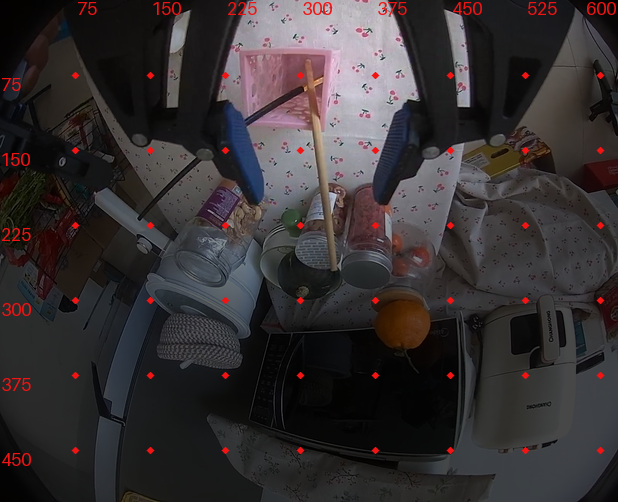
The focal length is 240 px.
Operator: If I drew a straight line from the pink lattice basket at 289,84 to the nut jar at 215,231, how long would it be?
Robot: 21.4 cm
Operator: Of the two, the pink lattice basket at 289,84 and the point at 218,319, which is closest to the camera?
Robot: The pink lattice basket at 289,84
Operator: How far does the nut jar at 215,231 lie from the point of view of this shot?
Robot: 30.1 cm
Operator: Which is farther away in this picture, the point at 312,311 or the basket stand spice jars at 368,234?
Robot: The point at 312,311
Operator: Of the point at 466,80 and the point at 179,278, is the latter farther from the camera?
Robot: Yes
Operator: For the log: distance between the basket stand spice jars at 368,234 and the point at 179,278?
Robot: 30.0 cm
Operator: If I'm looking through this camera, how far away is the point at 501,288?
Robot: 34.2 cm
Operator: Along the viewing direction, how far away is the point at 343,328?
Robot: 53.6 cm
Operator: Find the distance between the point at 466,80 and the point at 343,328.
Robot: 52.7 cm
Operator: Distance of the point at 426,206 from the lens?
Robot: 33.9 cm
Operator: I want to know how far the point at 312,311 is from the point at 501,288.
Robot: 45.1 cm
